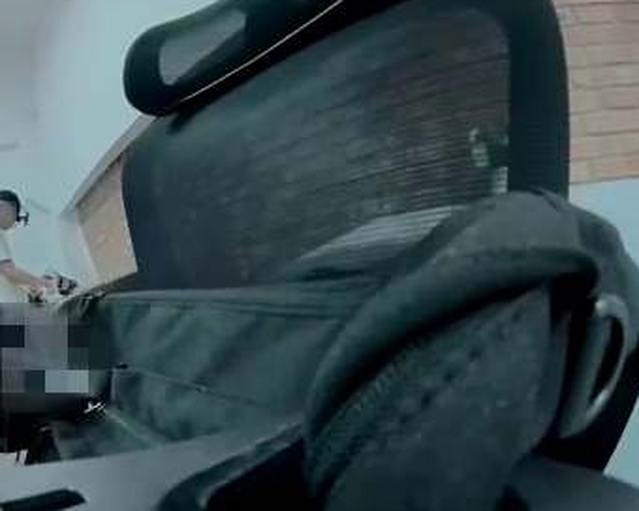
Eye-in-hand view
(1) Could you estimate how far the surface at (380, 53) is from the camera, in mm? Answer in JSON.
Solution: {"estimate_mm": 189}
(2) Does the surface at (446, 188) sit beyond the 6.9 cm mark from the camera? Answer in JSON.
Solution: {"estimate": true}
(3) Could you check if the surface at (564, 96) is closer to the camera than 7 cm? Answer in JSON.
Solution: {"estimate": false}
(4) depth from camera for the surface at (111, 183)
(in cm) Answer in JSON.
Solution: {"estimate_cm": 151}
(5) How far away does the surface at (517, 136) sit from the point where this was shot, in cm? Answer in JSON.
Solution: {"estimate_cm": 15}
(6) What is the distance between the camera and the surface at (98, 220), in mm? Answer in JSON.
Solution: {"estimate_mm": 1727}
